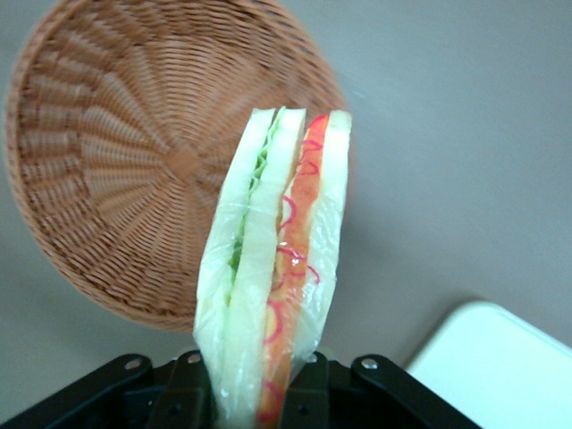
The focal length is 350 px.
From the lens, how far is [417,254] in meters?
0.329

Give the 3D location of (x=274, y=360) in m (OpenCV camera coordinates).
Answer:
(-0.004, 0.041, 0.101)

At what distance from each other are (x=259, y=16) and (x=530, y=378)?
409 millimetres

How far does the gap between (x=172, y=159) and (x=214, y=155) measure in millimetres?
42

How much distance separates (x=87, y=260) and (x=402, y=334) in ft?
1.036

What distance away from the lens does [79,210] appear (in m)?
0.334

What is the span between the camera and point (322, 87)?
0.250 metres

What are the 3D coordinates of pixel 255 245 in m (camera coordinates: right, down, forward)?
(-0.011, 0.009, 0.115)

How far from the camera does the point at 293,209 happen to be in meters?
0.121

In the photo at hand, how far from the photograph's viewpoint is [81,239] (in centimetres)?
32.9

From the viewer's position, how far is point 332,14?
29.2cm

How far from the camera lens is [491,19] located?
0.918 ft

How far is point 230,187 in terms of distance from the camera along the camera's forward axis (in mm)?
131

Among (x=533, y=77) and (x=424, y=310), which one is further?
(x=424, y=310)

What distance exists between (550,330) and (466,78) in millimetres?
250

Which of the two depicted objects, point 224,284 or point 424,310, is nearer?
point 224,284
